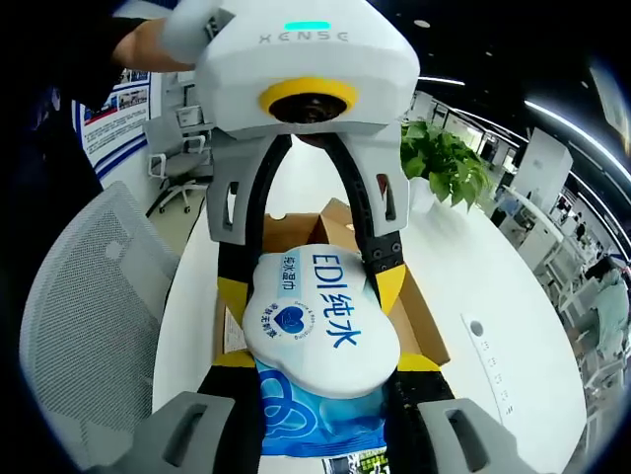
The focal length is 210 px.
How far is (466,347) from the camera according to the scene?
307mm

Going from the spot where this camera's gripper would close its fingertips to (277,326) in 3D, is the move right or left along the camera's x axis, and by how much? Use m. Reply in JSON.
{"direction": "left", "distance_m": 0.033}

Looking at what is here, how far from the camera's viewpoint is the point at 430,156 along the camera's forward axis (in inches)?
19.14

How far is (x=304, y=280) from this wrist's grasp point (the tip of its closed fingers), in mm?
49

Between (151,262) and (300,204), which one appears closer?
(151,262)

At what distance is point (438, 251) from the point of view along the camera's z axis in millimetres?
509

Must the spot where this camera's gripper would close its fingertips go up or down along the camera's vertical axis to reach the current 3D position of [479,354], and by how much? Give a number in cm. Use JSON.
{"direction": "down", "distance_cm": 14.1}

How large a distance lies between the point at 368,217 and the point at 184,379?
0.31m

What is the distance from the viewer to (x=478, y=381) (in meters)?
0.25

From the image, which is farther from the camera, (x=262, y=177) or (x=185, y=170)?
(x=185, y=170)

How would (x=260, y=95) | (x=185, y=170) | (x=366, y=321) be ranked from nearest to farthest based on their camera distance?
(x=260, y=95), (x=366, y=321), (x=185, y=170)

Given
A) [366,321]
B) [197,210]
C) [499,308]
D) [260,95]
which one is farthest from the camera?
[197,210]

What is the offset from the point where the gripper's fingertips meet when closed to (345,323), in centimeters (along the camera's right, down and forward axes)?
(-0.2, -2.4, -3.5)

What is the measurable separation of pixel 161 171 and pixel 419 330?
206.0 centimetres

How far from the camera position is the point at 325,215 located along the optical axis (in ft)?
1.23

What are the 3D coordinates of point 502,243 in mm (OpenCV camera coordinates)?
(756, -50, 655)

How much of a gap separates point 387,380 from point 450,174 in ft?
1.97

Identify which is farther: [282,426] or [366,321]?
[366,321]

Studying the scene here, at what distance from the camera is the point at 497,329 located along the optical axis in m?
0.34

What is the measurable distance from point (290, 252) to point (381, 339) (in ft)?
0.25

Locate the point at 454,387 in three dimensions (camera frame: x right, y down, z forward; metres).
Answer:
(0.215, 0.222, 0.248)

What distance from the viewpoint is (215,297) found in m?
0.31

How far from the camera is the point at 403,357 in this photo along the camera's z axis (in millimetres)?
87

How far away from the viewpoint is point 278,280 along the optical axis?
0.11 meters

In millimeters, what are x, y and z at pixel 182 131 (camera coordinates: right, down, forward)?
(-1557, -1343, 1573)

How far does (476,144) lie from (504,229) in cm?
327.6

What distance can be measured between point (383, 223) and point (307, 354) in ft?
0.25
